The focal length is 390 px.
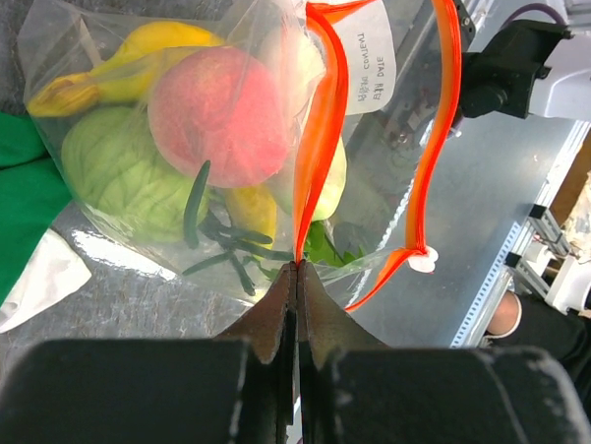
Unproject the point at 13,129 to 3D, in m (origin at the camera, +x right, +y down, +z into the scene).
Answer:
(-0.182, -0.060, 0.248)

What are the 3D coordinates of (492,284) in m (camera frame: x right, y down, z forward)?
(0.395, 0.124, 0.764)

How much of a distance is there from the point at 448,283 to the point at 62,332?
580 millimetres

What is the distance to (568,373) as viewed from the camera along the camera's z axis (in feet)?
2.94

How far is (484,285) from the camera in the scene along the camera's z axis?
75.2 cm

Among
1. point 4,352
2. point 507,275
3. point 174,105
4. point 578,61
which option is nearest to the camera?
point 174,105

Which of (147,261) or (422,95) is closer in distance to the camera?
(147,261)

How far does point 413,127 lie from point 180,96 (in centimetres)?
37.3

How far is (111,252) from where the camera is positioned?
1.071 feet

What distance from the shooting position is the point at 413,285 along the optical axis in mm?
609

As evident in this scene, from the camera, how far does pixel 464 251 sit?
0.67 metres

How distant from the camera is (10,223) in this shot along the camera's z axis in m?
0.25

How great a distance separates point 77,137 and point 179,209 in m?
0.08

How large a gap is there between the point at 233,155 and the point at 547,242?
0.89 meters

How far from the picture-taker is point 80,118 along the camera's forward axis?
0.768ft

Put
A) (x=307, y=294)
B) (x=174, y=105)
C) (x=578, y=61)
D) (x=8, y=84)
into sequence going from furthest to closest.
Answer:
1. (x=578, y=61)
2. (x=8, y=84)
3. (x=174, y=105)
4. (x=307, y=294)

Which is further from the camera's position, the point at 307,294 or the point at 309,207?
the point at 309,207

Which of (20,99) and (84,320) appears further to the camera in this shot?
(84,320)

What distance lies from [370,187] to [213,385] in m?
0.47

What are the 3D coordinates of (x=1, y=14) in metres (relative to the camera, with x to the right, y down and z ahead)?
(-0.186, -0.131, 0.244)

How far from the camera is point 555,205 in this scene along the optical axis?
1065 millimetres

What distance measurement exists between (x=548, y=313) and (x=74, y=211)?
1.03m

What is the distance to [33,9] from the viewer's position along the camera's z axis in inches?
9.91
